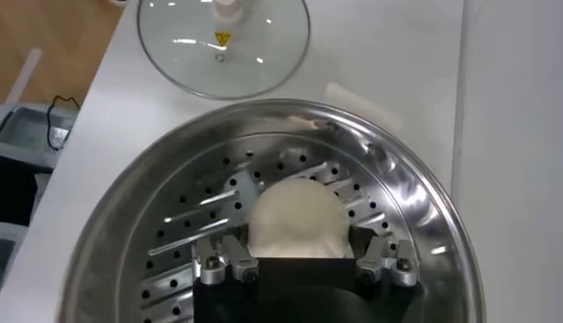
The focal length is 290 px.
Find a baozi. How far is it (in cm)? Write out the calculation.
Location: (297, 218)
Endpoints: (251, 217), (348, 217)
Span in pixels = 348 - 251 = 97 px
Physical span: about 7.8 cm
Depth = focal length * physical span / span in pixels = 290 * 7.8 / 97 = 23.3 cm
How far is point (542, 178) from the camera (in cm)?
37.0
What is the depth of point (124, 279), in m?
0.24
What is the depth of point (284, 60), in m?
0.48
